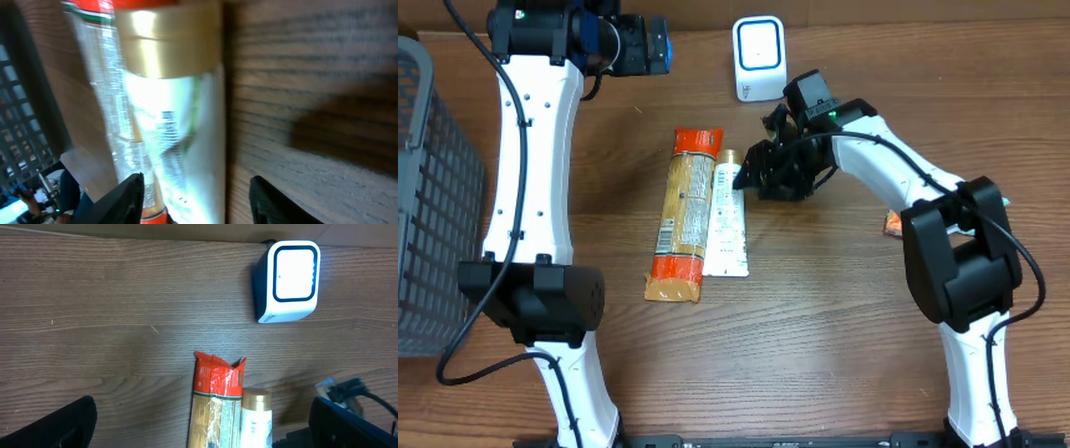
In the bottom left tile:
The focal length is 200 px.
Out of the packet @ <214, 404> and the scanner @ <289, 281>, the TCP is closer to the packet.
